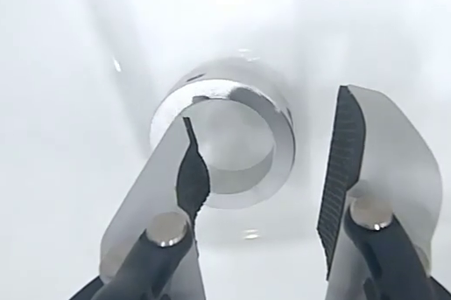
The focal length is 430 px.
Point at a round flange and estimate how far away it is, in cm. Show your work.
Pixel: (236, 107)
Opposite edges: (183, 79), (281, 185)
Span in pixels = sqrt((281 - 183)^2 + (185 - 79)^2) = 144 px
Actual span: about 5.0 cm
Depth = focal length * actual span / span in pixels = 430 * 5.0 / 144 = 14.9 cm
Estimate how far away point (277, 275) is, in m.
0.179
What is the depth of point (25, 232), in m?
0.177
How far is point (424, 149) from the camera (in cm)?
9.9
